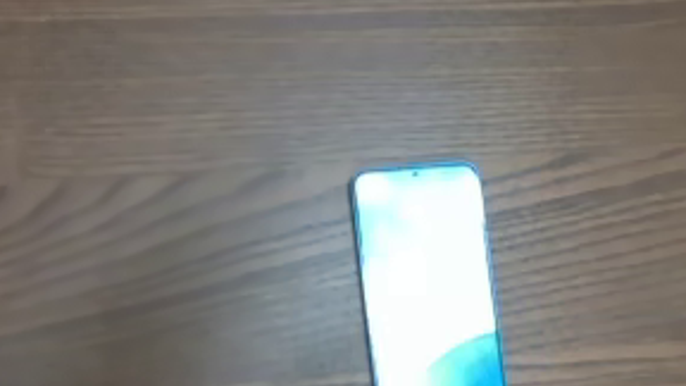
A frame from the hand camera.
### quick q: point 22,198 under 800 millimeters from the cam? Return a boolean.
true

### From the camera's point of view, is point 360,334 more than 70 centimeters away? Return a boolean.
false

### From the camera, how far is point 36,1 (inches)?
roughly 17.9 inches

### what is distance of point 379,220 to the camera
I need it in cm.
roughly 44.3 centimeters

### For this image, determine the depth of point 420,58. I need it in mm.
roughly 474 millimeters

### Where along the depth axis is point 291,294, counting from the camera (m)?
roughly 0.437 meters

